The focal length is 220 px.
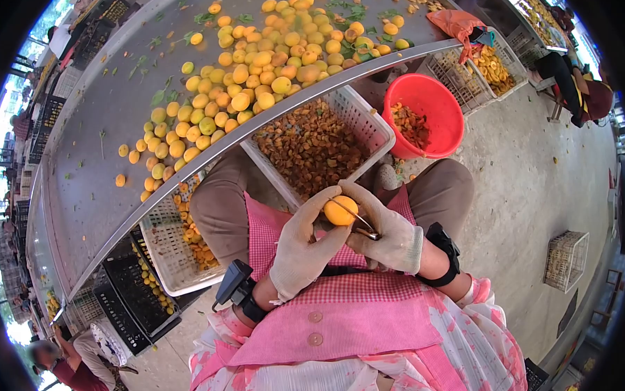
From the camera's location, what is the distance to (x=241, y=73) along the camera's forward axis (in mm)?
401

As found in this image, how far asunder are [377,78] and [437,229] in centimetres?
82.5

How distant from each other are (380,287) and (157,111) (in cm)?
63.9

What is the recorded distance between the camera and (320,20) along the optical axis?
420mm

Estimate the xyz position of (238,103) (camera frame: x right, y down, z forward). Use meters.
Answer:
(-0.153, -0.193, 0.399)

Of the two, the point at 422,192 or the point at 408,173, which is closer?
the point at 422,192

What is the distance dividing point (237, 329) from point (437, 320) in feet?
0.896

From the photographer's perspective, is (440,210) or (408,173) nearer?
(440,210)

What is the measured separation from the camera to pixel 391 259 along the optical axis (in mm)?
233

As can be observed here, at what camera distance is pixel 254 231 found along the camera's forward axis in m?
0.472

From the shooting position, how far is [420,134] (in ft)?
2.622

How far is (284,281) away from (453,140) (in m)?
0.696

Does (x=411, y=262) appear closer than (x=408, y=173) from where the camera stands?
Yes

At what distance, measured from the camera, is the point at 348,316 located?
21.6 cm

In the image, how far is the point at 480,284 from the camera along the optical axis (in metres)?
0.251

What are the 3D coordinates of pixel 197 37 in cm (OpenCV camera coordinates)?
(-34.4, -48.7, 44.5)

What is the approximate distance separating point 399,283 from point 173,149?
0.538 meters

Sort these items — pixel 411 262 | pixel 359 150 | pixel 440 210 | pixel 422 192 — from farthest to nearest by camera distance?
pixel 359 150
pixel 422 192
pixel 440 210
pixel 411 262

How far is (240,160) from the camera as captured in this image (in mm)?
655

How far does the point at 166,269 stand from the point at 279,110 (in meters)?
0.688

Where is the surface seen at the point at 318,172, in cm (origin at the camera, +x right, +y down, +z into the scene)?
(2.3, -8.4, 77.5)

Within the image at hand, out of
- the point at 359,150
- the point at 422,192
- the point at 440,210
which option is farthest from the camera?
the point at 359,150

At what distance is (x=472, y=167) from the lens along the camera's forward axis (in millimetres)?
841
